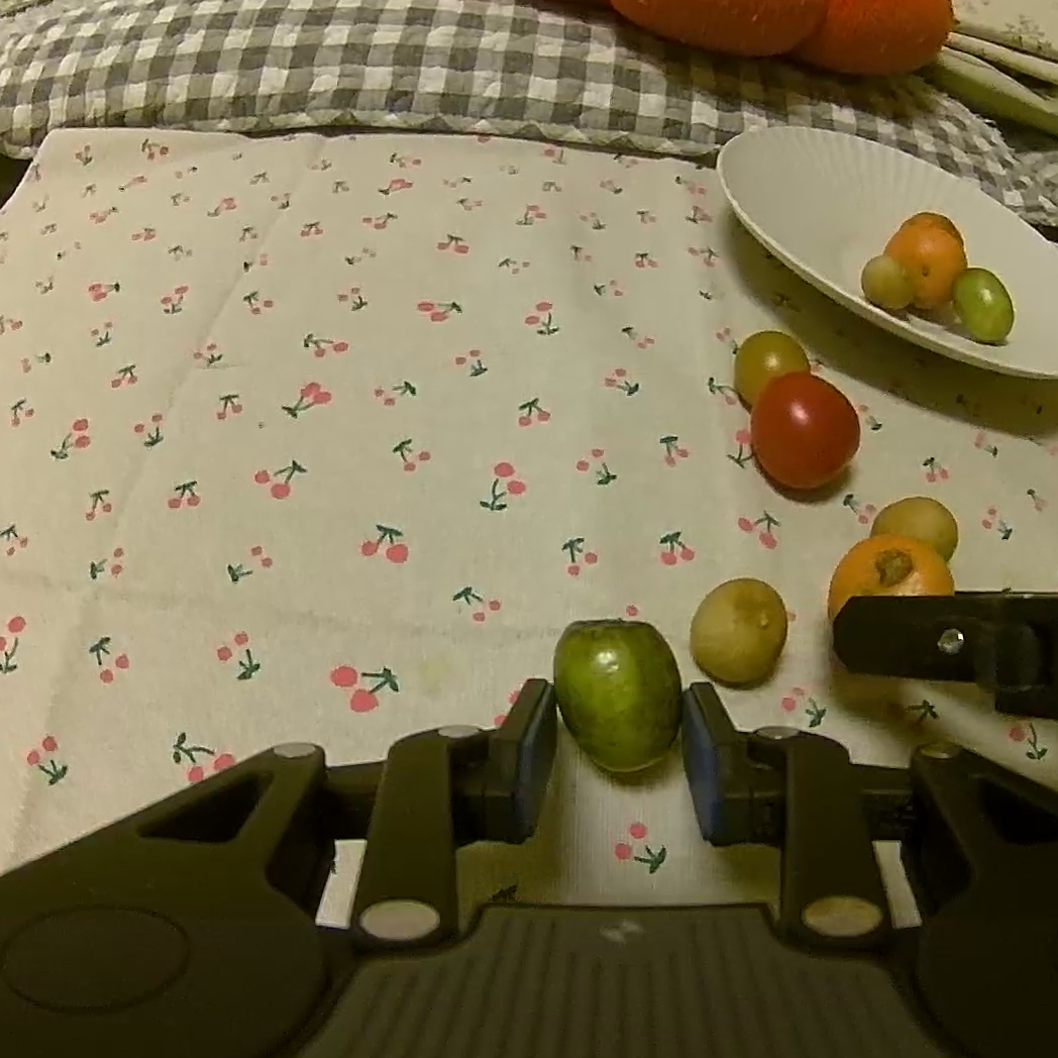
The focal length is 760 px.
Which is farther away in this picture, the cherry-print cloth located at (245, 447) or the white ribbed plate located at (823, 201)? The more distant is the white ribbed plate.
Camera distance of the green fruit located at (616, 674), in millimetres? Maybe 145 millimetres.
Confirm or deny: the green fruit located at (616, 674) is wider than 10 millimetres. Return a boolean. true
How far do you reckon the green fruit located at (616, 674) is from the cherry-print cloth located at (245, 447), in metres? Just about 0.150 metres.
